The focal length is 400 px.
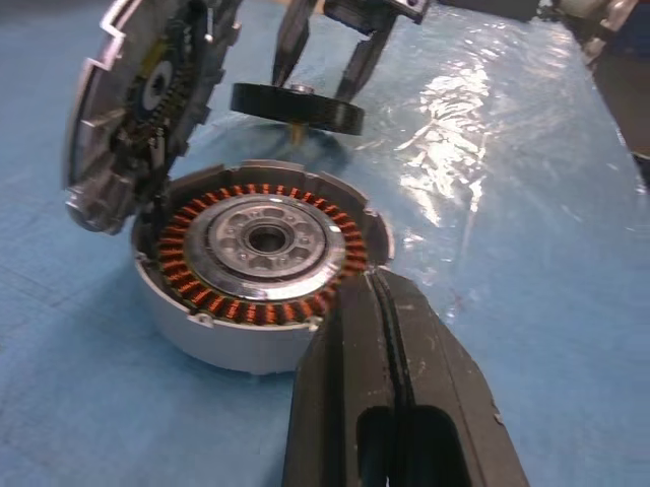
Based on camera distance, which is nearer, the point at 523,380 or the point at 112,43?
the point at 112,43

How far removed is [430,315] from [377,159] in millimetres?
203

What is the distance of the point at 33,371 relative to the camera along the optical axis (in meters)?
0.129

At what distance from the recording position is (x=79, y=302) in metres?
0.151

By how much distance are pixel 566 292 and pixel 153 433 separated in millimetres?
190

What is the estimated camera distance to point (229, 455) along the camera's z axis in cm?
11.8

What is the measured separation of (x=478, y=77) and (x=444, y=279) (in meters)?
0.348

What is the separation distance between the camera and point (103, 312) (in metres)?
0.149

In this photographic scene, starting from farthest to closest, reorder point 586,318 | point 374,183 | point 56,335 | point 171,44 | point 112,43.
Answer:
1. point 374,183
2. point 586,318
3. point 56,335
4. point 171,44
5. point 112,43

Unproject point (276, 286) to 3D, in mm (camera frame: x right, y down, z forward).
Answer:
(-16, 14, 136)

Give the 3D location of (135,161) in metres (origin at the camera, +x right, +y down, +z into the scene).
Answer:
(-0.059, -0.027, 0.125)

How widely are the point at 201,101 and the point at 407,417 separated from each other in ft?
0.447

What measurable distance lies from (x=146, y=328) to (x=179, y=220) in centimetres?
4.2

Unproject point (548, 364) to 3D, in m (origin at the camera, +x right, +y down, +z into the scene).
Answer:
(0.091, 0.048, 0.159)

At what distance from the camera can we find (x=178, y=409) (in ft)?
0.415

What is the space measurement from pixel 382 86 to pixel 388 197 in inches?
7.42

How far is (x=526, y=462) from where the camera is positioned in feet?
0.419

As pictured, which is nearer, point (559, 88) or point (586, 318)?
point (586, 318)

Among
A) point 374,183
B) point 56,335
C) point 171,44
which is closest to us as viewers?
point 171,44

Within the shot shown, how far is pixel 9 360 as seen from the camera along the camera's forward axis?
13.1cm

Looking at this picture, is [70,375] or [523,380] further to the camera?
[523,380]

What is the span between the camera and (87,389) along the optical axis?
5.01 inches

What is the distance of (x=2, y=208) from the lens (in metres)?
0.183
